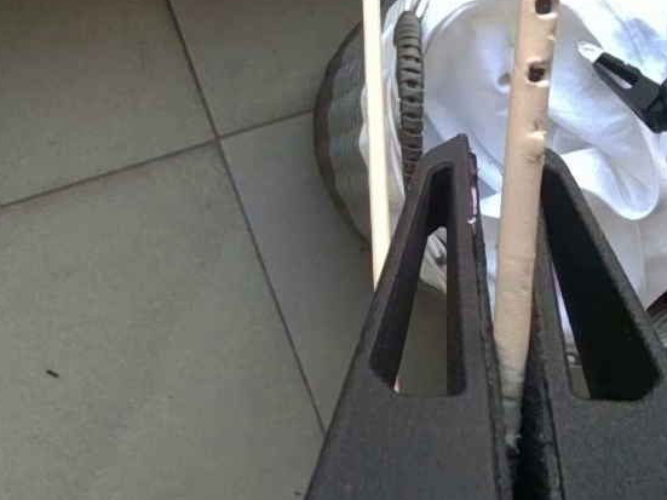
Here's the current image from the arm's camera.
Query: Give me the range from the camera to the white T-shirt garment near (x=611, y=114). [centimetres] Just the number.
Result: 43.6
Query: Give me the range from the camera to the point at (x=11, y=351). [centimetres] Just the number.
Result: 68.4
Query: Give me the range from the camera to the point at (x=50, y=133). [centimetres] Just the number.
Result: 69.9
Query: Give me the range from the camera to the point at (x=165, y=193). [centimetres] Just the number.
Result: 73.4
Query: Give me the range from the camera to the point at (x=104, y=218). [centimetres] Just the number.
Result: 71.3
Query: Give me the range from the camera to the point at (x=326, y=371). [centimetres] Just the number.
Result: 78.4
